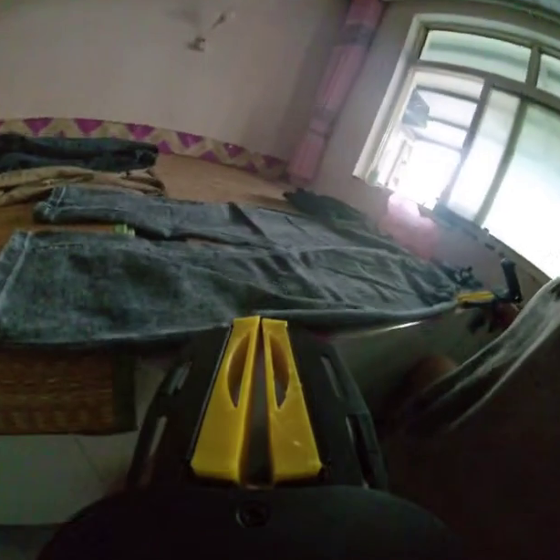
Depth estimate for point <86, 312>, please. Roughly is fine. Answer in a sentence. I'd say 0.2 m.
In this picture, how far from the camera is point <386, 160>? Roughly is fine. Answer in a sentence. The camera is 2.2 m from point <386, 160>.
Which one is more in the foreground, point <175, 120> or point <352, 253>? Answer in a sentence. Pretty sure it's point <352, 253>.
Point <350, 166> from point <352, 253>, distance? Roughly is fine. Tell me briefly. ~2.0 m
